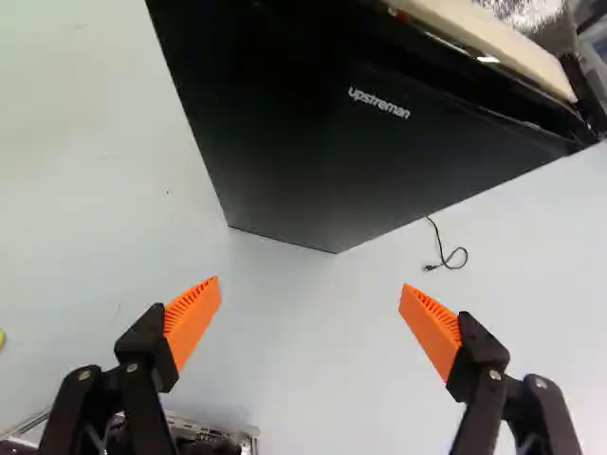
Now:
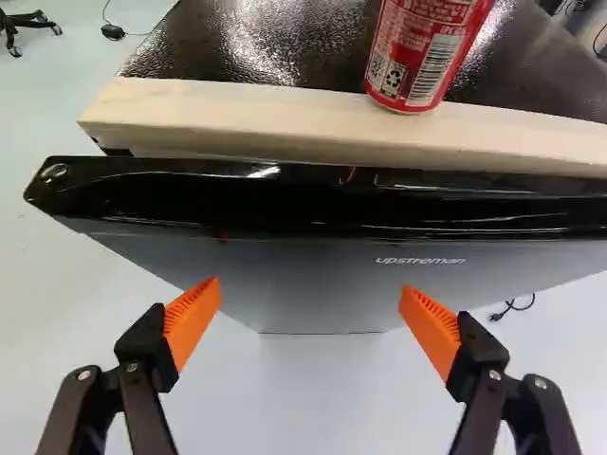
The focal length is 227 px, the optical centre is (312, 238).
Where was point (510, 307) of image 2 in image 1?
[444, 264]
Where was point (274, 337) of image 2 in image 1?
[243, 236]
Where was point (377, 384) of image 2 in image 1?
[318, 290]
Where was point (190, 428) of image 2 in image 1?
[151, 285]
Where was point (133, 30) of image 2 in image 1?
out of view
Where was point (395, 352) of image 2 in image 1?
[341, 271]
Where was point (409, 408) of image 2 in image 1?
[338, 312]
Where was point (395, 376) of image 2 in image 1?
[335, 288]
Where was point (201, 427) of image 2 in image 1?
[161, 286]
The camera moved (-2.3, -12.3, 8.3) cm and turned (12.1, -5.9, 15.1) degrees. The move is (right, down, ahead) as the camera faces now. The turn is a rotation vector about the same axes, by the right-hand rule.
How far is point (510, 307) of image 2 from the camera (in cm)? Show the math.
Match in image 1: (444, 264)
Lens distortion: small
Corrected for the turn = (444, 264) rotated by (-12.1, 5.9, -15.1) degrees = (491, 274)
Disparity in y = 274 - 307 = -33 px
Pixels from centre = 274 - 238 = 36 px
Depth = (focal length * move down - pixels from centre * move ahead) / disparity = (227 * (-12.3) - 36 * 8.3) / (-33) = (-2792.1 - 298.8) / (-33) = -3090.9 / (-33) = 93.7 cm
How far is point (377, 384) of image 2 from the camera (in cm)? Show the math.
Match in image 1: (318, 290)
Lens distortion: small
Corrected for the turn = (318, 290) rotated by (-12.1, 5.9, -15.1) degrees = (364, 337)
Disparity in y = 337 - 384 = -47 px
Pixels from centre = 337 - 238 = 99 px
Depth = (focal length * move down - pixels from centre * move ahead) / disparity = (227 * (-12.3) - 99 * 8.3) / (-47) = (-2792.1 - 821.7) / (-47) = -3613.8 / (-47) = 76.9 cm
